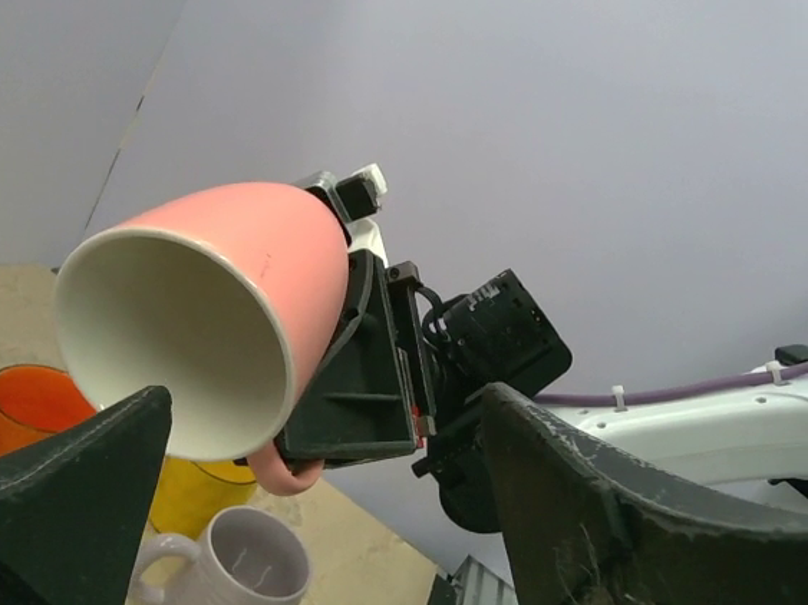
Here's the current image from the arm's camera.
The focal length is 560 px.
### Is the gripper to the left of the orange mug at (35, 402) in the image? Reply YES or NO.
NO

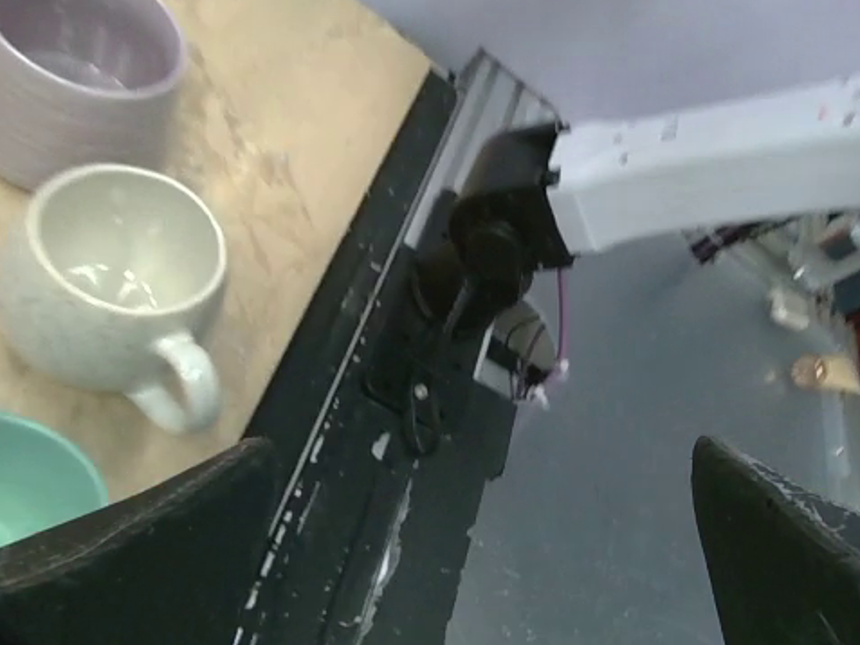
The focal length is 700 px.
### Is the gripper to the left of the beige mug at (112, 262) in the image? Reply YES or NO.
NO

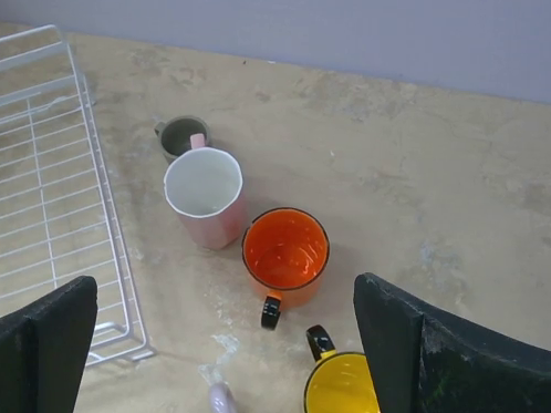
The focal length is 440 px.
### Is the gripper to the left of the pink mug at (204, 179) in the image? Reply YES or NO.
NO

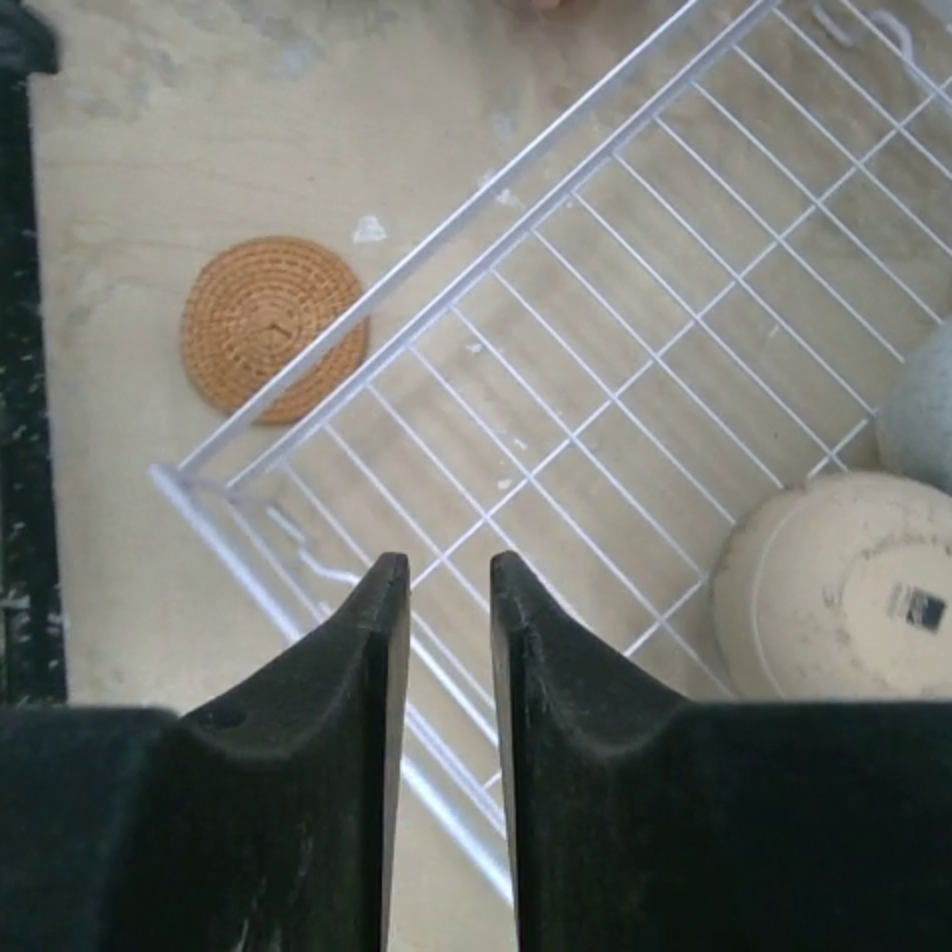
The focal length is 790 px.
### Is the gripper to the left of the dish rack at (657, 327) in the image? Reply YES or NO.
YES

